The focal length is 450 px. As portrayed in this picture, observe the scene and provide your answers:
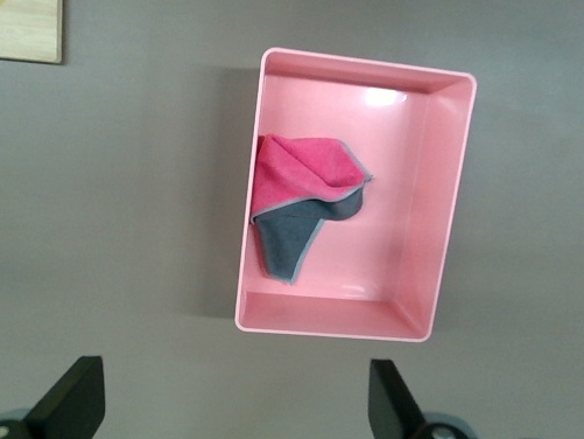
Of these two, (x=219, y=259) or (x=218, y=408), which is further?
(x=218, y=408)

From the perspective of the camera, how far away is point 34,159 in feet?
1.814

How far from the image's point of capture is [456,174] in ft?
1.730

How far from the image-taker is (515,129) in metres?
0.624

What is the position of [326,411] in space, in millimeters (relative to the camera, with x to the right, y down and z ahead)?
(52, 286, 683)

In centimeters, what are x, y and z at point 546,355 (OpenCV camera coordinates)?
(38.7, 20.7, 70.9)

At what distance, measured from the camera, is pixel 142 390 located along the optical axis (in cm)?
63.9

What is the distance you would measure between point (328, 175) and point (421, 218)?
136 mm

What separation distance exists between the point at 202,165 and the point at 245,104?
0.096 meters

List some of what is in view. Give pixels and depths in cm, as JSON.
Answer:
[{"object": "bin", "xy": [407, 227], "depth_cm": 63.4}]

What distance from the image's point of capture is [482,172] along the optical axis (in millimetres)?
632

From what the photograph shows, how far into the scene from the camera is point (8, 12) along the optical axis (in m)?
0.501

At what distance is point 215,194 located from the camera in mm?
595

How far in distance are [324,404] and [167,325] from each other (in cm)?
26.2

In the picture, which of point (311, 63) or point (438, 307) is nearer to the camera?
point (311, 63)

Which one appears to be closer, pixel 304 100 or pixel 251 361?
pixel 304 100

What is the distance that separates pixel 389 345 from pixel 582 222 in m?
0.330

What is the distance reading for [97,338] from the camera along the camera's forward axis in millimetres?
614
